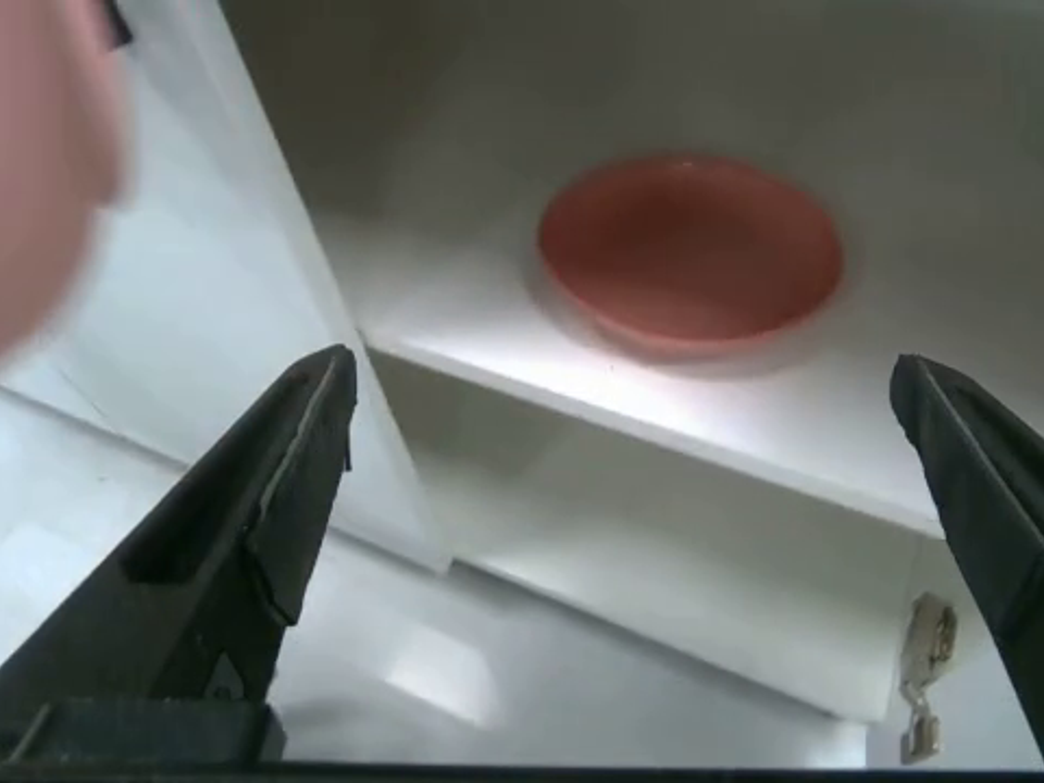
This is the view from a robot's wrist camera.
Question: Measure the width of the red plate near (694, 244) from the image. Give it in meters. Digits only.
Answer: 0.162

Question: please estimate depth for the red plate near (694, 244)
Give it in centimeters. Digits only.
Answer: 41.7

